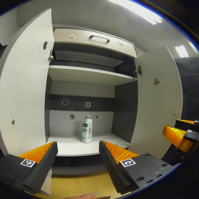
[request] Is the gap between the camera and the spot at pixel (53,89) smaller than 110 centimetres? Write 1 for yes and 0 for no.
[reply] 1
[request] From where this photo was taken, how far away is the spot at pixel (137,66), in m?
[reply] around 0.469 metres
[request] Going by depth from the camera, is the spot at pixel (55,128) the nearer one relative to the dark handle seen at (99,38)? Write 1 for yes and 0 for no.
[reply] 0
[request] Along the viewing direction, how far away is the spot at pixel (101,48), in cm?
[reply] around 41.6 centimetres
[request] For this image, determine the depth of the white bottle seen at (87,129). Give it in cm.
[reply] around 49.2 centimetres
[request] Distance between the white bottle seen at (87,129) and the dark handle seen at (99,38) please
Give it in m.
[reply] around 0.612 metres
